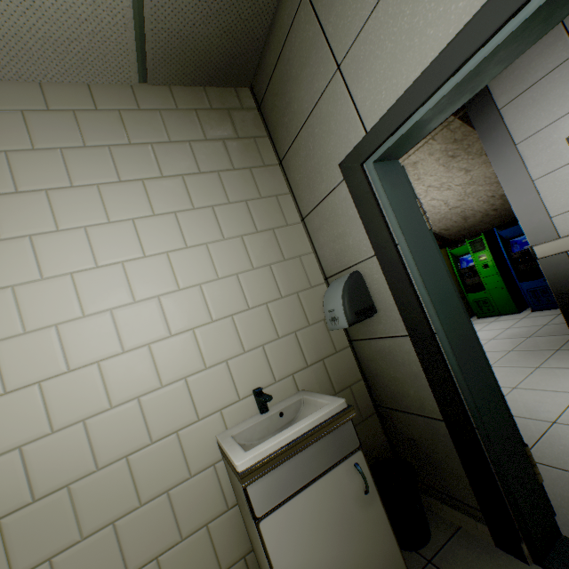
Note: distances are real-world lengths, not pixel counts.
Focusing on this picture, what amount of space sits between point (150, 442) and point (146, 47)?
89.8 inches

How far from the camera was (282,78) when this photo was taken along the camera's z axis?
1919 mm

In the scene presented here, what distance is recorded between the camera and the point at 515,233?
4945 mm

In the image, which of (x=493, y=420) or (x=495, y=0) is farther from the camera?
(x=493, y=420)

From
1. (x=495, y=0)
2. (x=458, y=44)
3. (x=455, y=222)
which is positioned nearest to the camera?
(x=495, y=0)

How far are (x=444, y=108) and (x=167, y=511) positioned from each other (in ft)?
7.54

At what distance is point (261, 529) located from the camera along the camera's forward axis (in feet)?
3.88

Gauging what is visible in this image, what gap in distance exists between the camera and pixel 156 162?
1.86m

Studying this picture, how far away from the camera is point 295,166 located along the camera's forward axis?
2068 mm

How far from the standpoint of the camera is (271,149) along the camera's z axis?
2246mm

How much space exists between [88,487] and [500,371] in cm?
393

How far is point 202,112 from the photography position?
2.08 metres

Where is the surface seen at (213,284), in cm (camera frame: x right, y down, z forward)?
(-45, 0, 182)

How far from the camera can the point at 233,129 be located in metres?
2.15

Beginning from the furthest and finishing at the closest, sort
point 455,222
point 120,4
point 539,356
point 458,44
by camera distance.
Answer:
1. point 455,222
2. point 539,356
3. point 120,4
4. point 458,44

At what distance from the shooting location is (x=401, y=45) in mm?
1188

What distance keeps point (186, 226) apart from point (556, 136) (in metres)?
4.08

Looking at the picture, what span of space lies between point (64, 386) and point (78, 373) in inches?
3.0

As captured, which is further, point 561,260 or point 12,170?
point 561,260

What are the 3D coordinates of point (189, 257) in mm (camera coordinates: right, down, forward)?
(-599, -171, 1799)

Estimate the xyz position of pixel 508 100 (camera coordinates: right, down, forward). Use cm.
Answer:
(269, -222, 342)

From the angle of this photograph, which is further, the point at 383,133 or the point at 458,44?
the point at 383,133

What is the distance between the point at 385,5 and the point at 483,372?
1.73 meters
